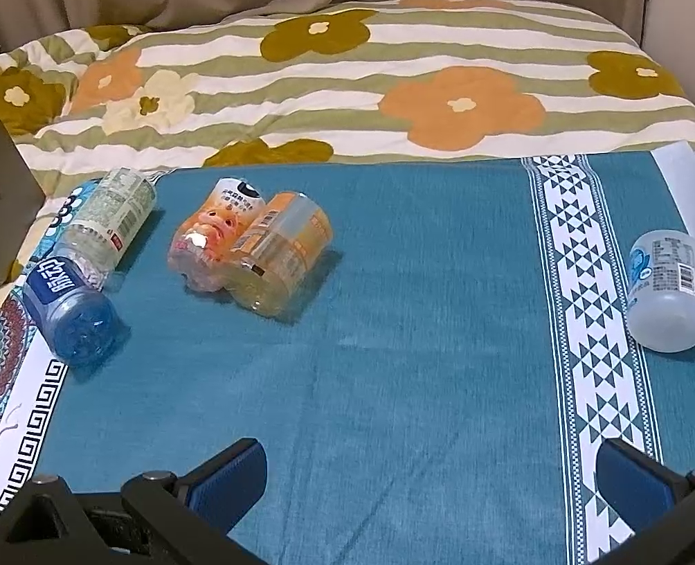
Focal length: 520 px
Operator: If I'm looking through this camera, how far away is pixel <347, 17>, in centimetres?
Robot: 111.3
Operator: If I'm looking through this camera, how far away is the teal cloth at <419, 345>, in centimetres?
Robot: 35.5
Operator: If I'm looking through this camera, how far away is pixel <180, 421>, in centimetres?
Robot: 34.3
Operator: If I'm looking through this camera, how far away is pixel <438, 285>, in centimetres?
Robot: 38.8
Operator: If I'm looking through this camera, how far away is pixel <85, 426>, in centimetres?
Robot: 35.2
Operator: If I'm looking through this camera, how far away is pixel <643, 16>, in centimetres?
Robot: 109.6
